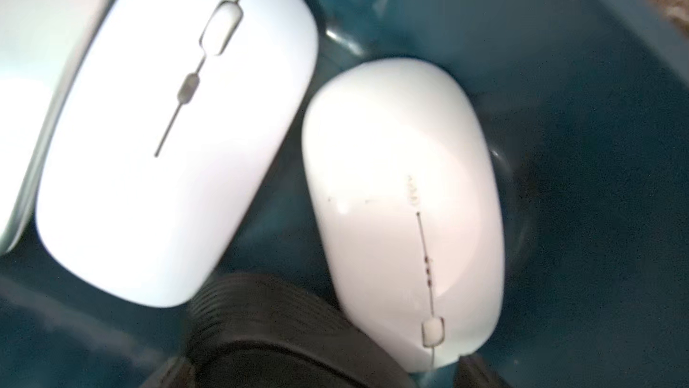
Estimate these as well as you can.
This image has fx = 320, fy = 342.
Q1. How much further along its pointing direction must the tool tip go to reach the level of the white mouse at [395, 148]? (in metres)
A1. Approx. 0.027 metres.

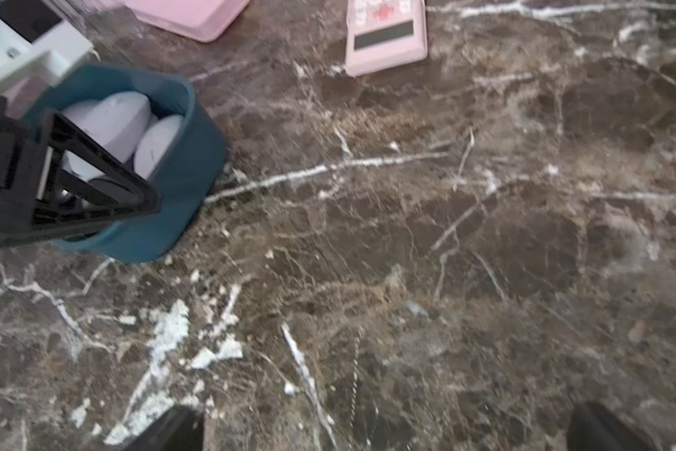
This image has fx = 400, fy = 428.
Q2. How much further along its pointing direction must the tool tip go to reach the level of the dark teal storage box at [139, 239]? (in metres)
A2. Approx. 0.213 metres.

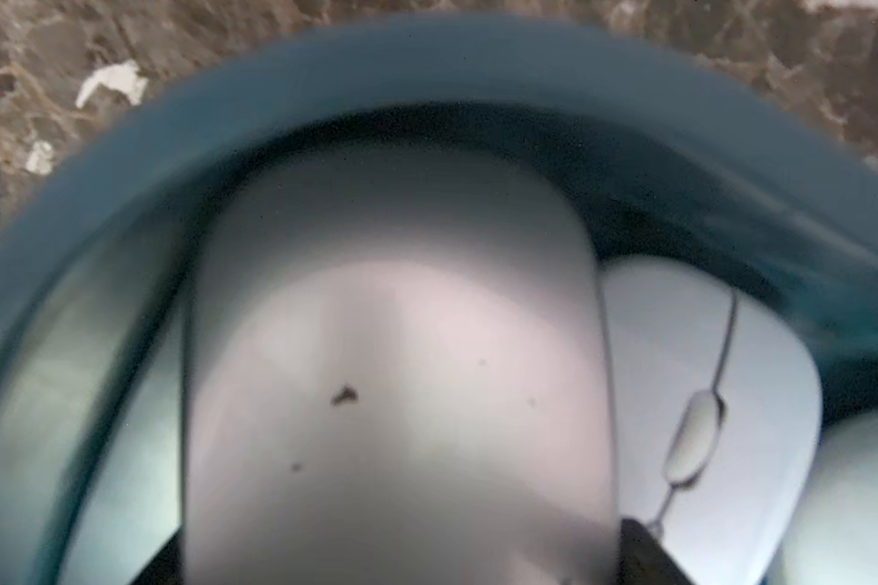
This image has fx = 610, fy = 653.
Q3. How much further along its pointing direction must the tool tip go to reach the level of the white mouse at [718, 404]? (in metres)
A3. Approx. 0.013 metres.

